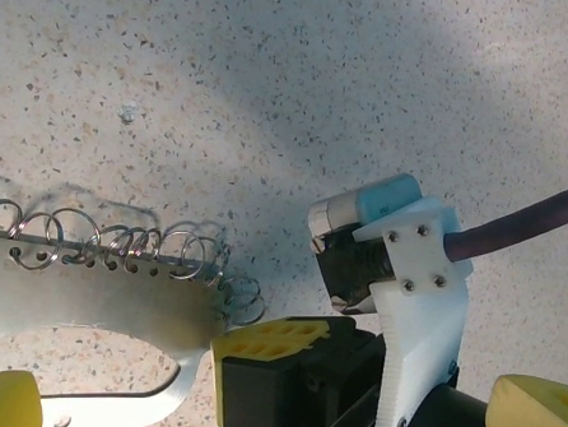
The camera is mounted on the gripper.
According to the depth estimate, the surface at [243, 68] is 9.7 inches from the camera.
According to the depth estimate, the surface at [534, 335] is 20.2 inches from the camera.
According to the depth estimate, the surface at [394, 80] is 12.7 inches from the camera.
